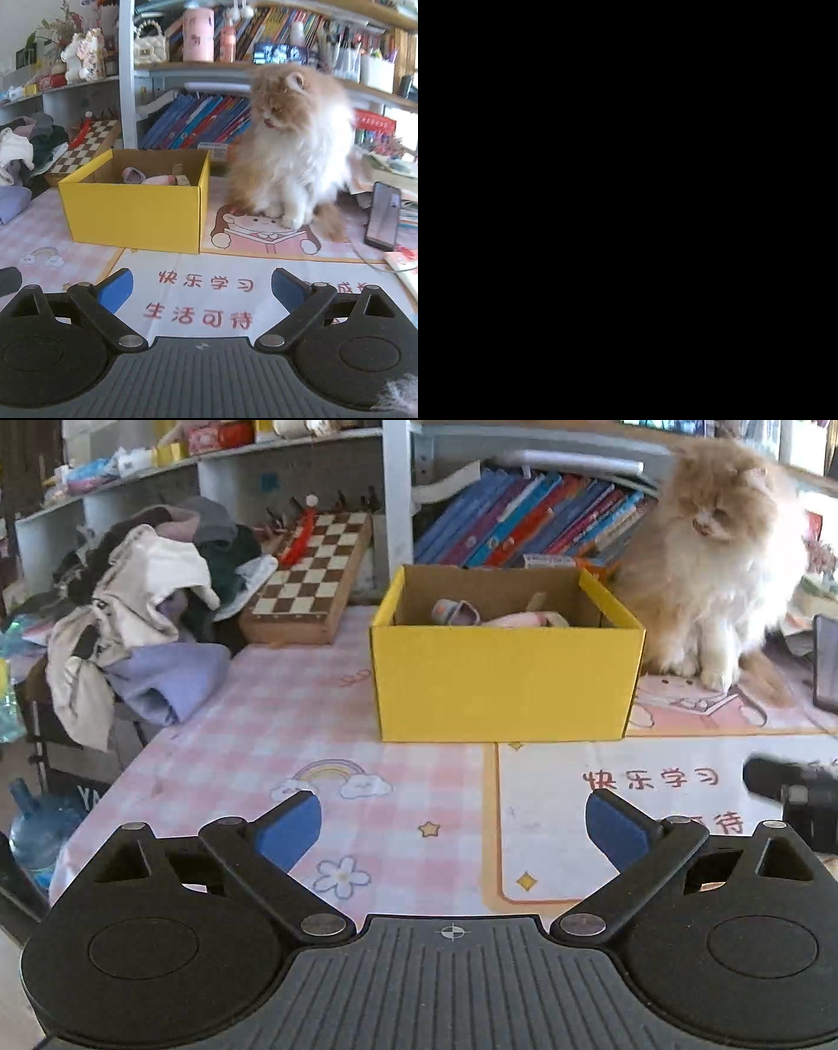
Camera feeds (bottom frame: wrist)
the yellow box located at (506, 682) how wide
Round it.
0.23 metres or so.
